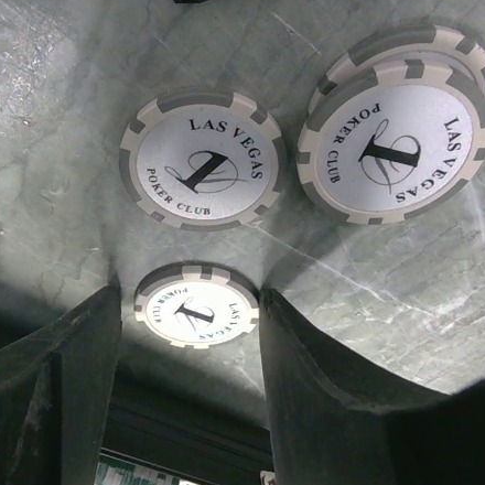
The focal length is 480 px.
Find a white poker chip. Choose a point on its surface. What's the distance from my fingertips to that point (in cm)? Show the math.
Where the fingertips would meet: at (188, 295), depth ≈ 14.9 cm
White poker chip: at (203, 151), depth ≈ 11.0 cm
Forward = object depth - fingertip depth = 11.0 - 14.9 = -3.9 cm
Right of the fingertips ≈ 0.5 cm
Down from the fingertips ≈ -3.8 cm
Total distance = sqrt(forward^2 + right^2 + down^2) = sqrt((-3.9)^2 + 0.5^2 + (-3.8)^2) = 5.5 cm
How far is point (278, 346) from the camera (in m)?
0.104
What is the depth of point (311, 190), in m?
0.108
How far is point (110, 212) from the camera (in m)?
0.127
